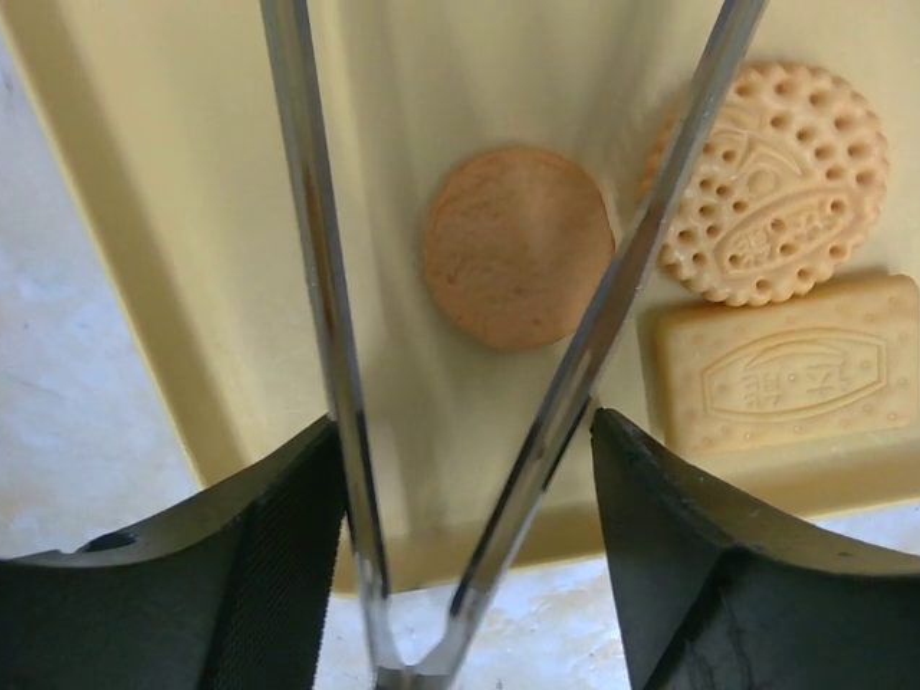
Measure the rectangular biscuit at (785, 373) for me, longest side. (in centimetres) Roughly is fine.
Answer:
5 centimeters
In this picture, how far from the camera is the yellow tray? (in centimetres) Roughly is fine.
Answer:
13 centimeters
